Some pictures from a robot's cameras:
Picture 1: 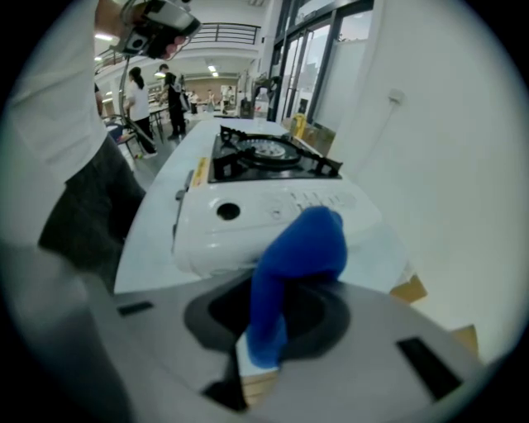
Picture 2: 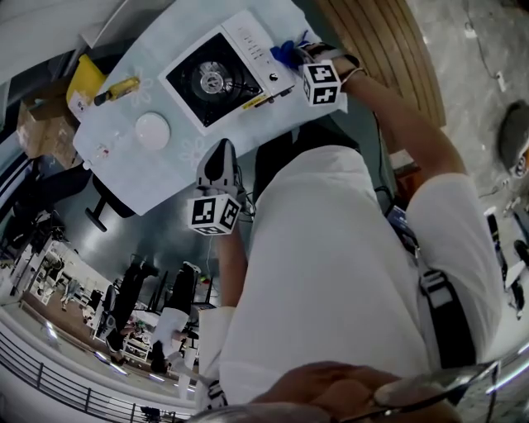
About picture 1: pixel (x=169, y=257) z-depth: 14 cm.
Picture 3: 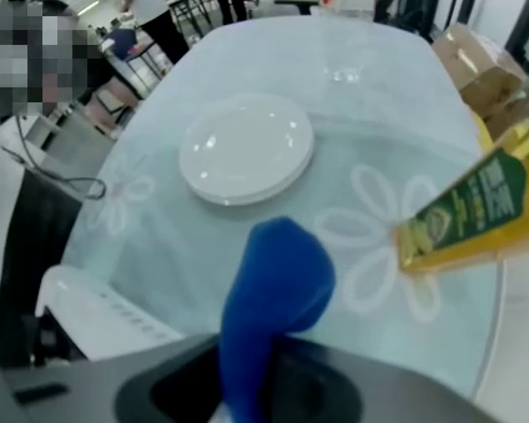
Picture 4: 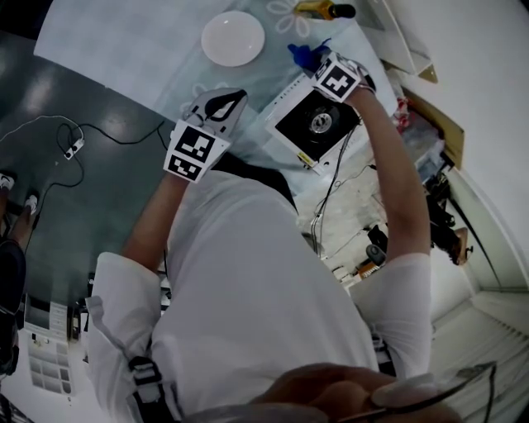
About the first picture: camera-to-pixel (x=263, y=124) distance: 63 cm.
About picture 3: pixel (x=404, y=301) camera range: 13 cm.
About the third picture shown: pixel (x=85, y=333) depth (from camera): 8 cm.
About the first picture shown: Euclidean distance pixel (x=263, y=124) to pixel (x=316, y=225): 73 cm.
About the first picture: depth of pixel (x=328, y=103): 130 cm.
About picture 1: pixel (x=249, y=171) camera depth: 16 cm.
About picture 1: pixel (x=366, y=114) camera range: 64 cm.
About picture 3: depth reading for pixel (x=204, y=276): 17 cm.
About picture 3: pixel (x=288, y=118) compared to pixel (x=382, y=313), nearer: Pixel (x=382, y=313).
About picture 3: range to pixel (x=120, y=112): 182 cm.
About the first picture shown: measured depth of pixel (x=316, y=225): 8 cm.
